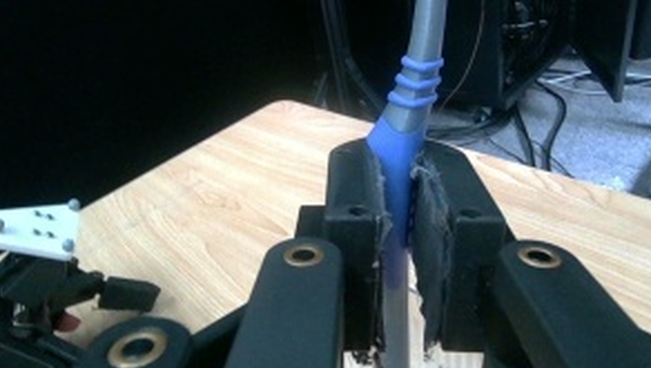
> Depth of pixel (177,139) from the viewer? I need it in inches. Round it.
About 48 in
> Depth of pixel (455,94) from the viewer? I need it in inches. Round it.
About 67 in
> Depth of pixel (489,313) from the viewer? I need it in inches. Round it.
About 3 in
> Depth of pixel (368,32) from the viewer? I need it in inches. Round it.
About 61 in
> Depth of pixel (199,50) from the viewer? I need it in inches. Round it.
About 47 in
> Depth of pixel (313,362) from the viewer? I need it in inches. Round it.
About 2 in
